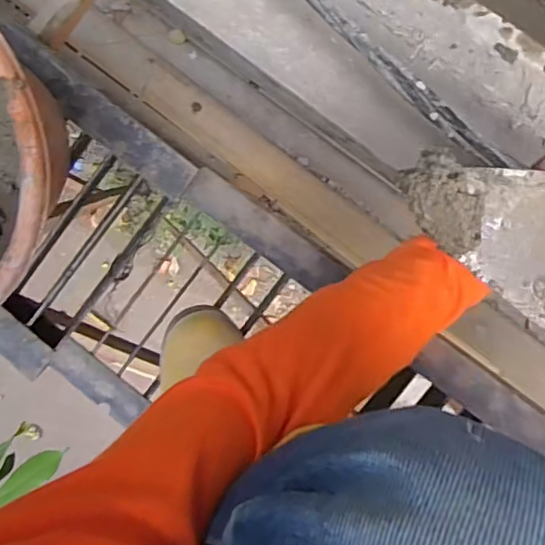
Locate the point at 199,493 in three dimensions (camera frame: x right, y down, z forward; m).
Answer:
(-0.037, 0.098, 0.280)

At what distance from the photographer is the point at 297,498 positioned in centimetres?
20.5

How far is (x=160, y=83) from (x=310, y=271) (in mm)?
381

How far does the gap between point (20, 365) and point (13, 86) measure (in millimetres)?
317

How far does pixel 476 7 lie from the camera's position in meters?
0.598

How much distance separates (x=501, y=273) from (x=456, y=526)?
17.0 centimetres

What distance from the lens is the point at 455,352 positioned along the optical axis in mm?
586

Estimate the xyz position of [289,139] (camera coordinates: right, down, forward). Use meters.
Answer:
(0.024, -0.216, 0.861)

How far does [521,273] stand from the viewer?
0.319 metres

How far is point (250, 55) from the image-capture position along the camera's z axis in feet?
1.995

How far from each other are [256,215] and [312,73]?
0.197 meters

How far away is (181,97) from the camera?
0.748 m

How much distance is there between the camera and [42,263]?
0.598 m

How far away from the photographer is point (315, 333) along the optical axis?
39.9 centimetres

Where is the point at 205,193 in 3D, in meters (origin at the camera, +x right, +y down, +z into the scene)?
(-0.068, -0.081, 0.537)

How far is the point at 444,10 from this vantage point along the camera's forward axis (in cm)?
59.8
